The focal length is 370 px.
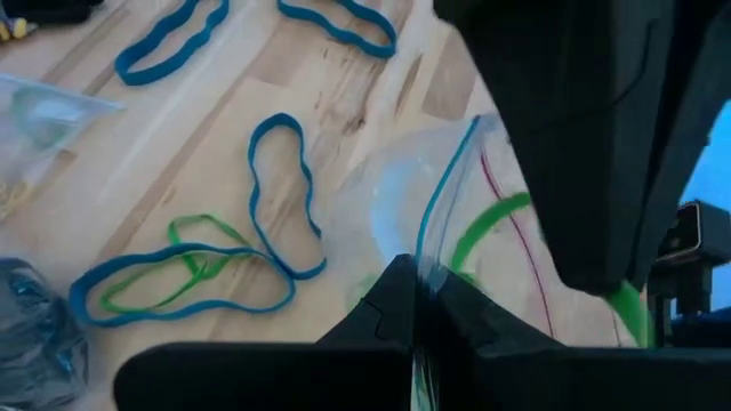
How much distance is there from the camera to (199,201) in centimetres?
30.7

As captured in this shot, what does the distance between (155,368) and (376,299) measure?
45mm

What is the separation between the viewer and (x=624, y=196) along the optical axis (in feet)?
0.235

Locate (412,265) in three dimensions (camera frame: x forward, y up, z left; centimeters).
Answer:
(9.5, -1.5, -1.1)

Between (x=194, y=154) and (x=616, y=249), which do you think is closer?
(x=616, y=249)

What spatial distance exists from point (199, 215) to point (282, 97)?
14.1cm

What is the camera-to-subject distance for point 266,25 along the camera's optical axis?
40.8 centimetres

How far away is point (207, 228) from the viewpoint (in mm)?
297

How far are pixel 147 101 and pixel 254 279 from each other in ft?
0.688

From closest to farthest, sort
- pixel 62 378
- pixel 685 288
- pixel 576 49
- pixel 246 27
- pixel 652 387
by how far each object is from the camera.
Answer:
pixel 652 387
pixel 576 49
pixel 62 378
pixel 685 288
pixel 246 27

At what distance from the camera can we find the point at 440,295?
0.254 feet

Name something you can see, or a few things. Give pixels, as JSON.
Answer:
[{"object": "clear plastic bag", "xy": [393, 200]}]

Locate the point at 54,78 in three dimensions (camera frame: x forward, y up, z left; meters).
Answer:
(0.352, 0.126, 0.304)

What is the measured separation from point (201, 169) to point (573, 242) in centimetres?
31.0

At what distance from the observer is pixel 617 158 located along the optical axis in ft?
0.229

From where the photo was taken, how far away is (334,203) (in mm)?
316

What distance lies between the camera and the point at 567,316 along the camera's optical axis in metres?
0.288

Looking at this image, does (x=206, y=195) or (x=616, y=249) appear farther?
(x=206, y=195)
